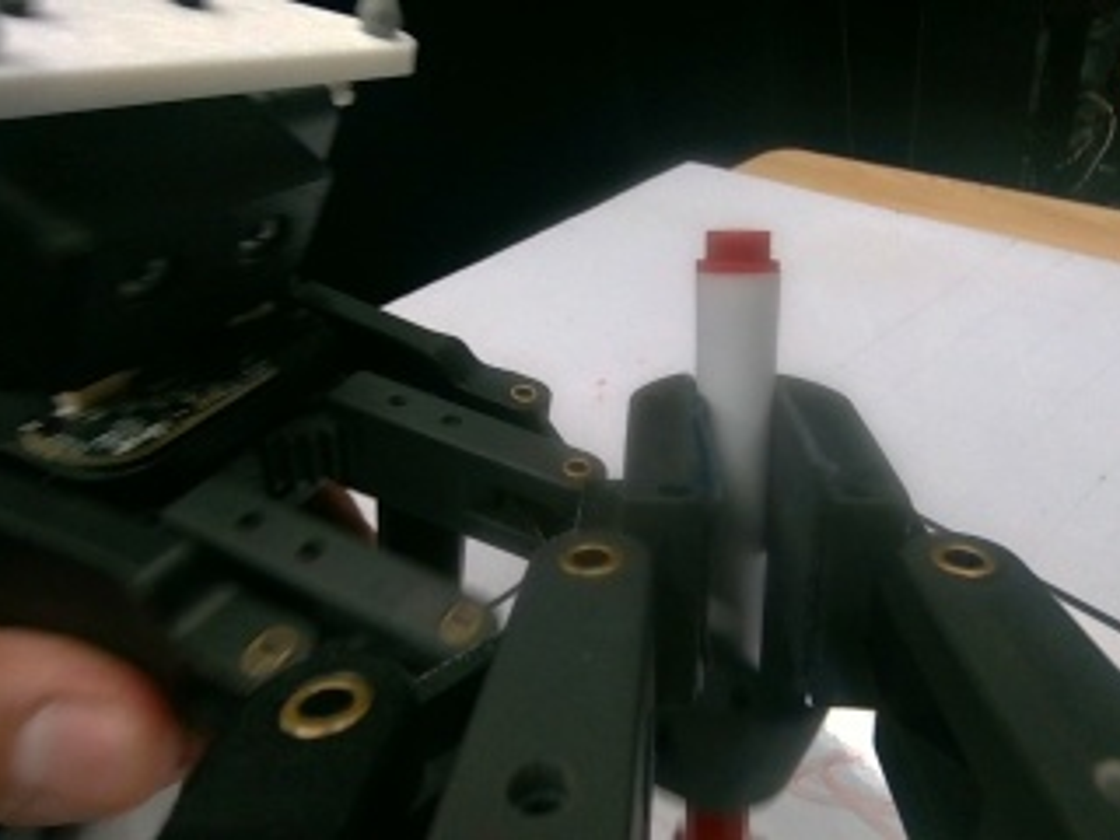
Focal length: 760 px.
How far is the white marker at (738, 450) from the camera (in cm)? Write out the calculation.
True size ≈ 5.3 cm
Endpoints: (738, 232), (738, 649)
Apparent size = 649 - 232 = 417 px
Depth = focal length * true size / apparent size = 760 * 5.3 / 417 = 9.7 cm
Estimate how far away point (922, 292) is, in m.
0.39
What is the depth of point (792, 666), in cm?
8.9
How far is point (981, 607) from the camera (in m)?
0.06
